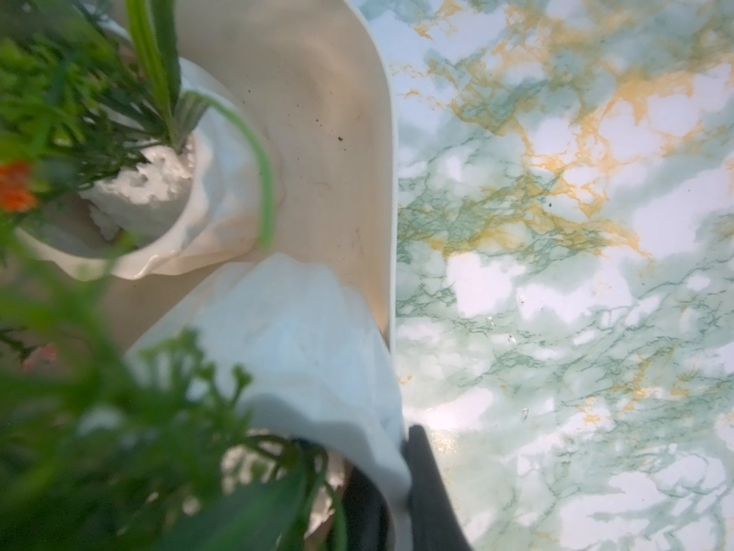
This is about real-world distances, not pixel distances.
A straight line from pixel 609,211 to pixel 452,99 would be 13.0 cm long.
The distance between the lens and pixel 502,304 is 20.9 cm.
In camera coordinates, pixel 553,158 has a depth of 19.8 cm.
